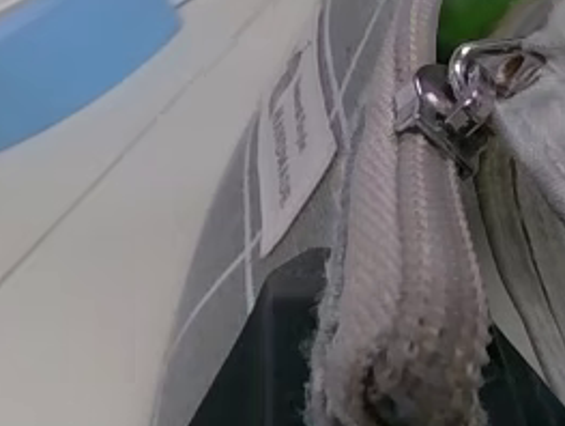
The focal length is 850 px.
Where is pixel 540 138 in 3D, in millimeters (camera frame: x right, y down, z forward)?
(20, -6, 68)

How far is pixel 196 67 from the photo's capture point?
390 mm

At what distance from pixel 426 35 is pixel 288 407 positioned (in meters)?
0.043

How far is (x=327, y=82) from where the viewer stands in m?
0.131

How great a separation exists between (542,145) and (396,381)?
23mm

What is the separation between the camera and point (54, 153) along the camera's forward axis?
0.395 m

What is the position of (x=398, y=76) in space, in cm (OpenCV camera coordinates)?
(1.1, -1.3, 8.1)

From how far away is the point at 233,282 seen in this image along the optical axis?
5.43 inches

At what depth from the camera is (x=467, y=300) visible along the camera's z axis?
0.062 meters

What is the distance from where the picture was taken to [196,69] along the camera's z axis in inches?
15.27

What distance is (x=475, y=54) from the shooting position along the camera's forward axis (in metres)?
0.074

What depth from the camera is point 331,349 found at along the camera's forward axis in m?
0.060

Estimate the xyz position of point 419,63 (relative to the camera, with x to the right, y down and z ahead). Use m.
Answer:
(0.013, -0.014, 0.082)

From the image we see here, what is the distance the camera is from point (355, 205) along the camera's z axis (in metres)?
0.070
